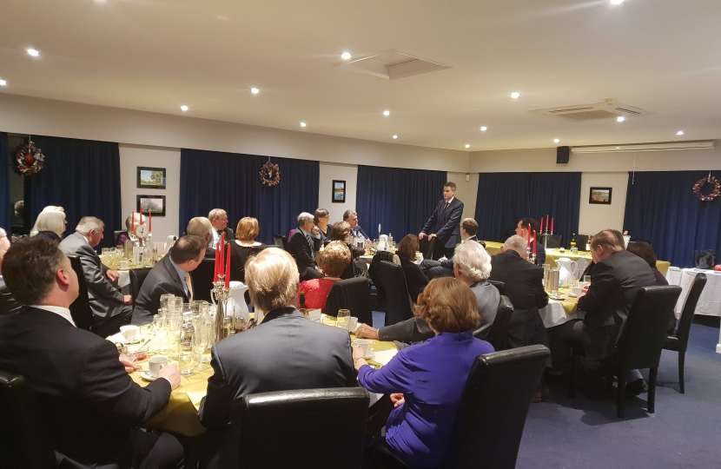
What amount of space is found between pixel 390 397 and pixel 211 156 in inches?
298

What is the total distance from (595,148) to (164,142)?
345 inches

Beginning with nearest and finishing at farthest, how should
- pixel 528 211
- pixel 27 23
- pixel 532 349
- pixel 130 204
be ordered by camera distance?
pixel 532 349 < pixel 27 23 < pixel 130 204 < pixel 528 211

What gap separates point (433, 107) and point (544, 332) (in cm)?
367

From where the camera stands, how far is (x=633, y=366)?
11.9 feet

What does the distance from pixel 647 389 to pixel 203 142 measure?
303 inches

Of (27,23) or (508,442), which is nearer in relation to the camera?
(508,442)

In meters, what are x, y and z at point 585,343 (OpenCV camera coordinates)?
(1.91, 0.92, 3.93)

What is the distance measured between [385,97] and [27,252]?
4862mm

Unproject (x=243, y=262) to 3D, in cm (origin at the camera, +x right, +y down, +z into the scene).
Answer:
(-130, 32, 519)

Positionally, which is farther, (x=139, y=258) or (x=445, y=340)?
(x=139, y=258)

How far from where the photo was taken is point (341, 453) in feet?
4.99

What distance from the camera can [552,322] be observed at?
4145 mm

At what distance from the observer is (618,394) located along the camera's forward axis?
12.5ft

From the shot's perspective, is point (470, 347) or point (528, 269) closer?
point (470, 347)

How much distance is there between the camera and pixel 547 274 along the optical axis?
4566mm

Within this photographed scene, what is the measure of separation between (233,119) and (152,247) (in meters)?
3.72

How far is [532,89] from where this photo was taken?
17.0ft

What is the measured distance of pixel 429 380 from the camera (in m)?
1.83

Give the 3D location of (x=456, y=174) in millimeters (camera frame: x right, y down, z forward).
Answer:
(2714, -1707, 13141)

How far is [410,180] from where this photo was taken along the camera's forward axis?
12133 millimetres

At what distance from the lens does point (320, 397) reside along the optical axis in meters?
1.42

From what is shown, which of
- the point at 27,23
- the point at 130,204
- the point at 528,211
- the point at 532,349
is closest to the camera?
the point at 532,349
